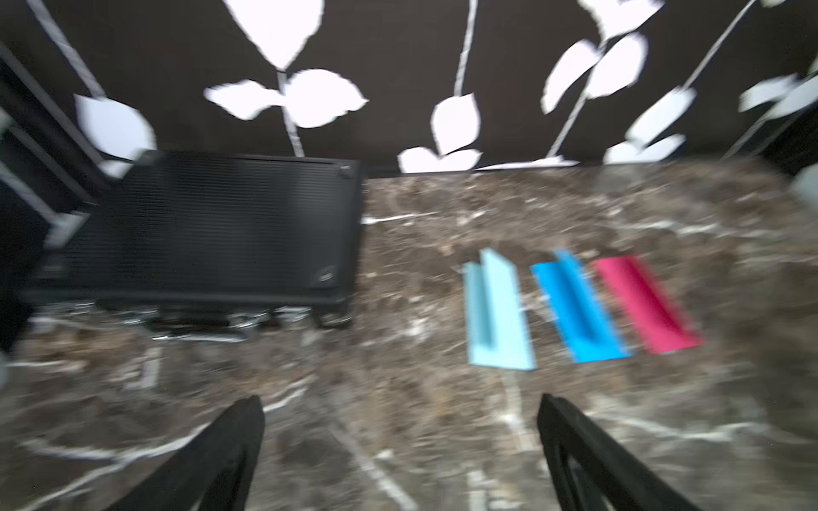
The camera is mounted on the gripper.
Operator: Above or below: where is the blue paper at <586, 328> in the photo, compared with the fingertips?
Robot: above
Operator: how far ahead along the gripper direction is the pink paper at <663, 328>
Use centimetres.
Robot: 19.3cm
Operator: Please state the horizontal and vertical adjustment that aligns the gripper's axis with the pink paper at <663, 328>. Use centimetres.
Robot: 30.2cm to the right, 13.9cm down
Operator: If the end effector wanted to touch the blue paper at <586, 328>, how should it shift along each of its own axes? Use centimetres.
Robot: 20.9cm to the right, 13.5cm down, 18.8cm forward
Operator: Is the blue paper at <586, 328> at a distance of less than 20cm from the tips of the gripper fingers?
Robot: no
